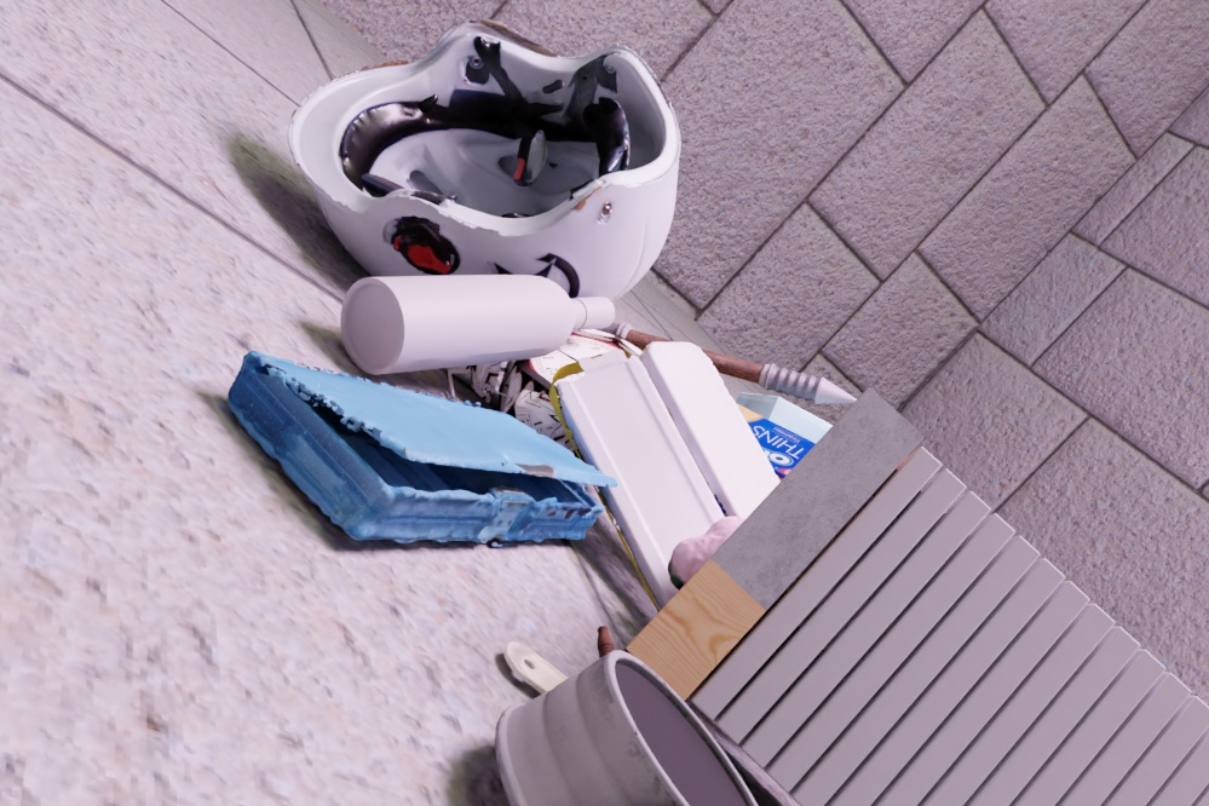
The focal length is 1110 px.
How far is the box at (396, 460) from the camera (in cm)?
53.3
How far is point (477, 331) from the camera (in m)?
0.643
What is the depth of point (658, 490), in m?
0.647
